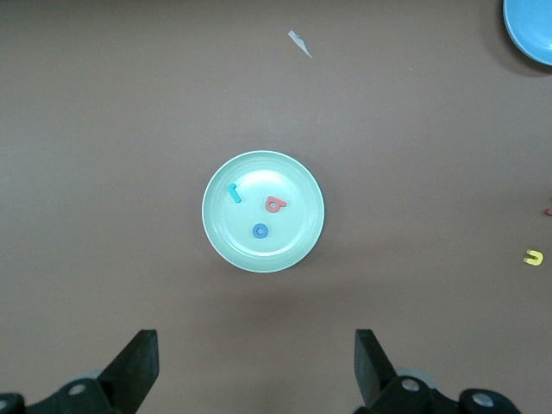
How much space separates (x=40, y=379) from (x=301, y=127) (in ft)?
2.116

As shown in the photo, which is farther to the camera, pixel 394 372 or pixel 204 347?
pixel 204 347

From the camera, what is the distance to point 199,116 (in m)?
0.552

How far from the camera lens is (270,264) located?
55.0cm

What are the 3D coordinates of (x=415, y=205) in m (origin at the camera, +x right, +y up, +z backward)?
(0.227, 0.008, -0.554)

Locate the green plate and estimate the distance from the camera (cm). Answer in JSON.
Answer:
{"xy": [295, 244], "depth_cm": 55.2}

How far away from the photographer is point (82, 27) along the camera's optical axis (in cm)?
54.5

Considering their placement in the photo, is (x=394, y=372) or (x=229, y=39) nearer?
(x=394, y=372)

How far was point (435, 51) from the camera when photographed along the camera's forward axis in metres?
0.533

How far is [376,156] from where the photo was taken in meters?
0.549

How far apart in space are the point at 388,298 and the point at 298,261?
166 millimetres

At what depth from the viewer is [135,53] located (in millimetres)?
546

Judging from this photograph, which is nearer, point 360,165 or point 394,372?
point 394,372

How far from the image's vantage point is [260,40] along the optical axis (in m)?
0.539

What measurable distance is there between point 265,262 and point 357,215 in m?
0.173

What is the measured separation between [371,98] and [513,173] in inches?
10.45

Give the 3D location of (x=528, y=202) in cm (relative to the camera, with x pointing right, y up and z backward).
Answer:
(41.3, 1.4, -54.8)

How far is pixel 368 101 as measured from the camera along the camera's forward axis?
0.542 m
